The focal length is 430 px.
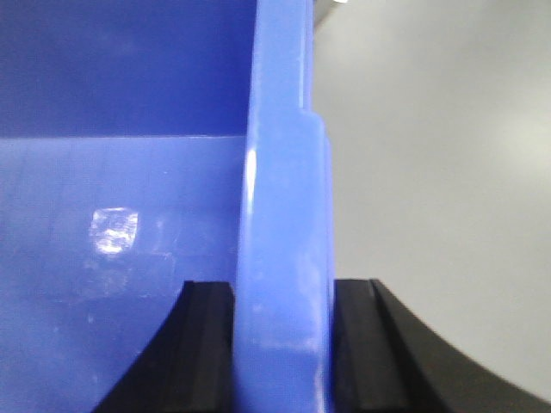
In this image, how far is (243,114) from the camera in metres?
0.287

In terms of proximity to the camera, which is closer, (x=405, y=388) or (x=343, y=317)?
(x=405, y=388)

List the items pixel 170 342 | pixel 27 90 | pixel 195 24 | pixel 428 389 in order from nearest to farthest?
pixel 428 389 → pixel 170 342 → pixel 195 24 → pixel 27 90

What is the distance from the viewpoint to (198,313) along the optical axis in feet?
0.322

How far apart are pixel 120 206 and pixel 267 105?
19.9 centimetres

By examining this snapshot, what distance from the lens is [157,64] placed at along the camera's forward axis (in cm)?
24.6

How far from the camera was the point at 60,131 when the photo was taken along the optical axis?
30.6cm

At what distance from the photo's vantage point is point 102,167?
308mm

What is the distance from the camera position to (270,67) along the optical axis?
5.26 inches

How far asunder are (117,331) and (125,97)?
146 millimetres

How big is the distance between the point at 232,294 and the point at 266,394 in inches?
1.00

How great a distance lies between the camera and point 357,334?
3.63 inches

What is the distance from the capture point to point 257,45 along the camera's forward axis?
141 mm

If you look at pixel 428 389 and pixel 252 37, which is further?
pixel 252 37

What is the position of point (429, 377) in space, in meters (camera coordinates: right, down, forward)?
(0.025, 0.031, 0.071)

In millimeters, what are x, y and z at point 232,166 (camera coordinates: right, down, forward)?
(-30, -18, 301)

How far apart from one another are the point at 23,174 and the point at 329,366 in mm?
294

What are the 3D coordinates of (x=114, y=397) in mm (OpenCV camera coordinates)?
(-27, 35, 73)

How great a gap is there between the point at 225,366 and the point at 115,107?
9.38 inches

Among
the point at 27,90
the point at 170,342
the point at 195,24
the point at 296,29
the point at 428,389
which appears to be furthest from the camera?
the point at 27,90

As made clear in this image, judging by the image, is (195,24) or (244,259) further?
(195,24)

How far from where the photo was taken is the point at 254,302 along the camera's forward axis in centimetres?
9.7
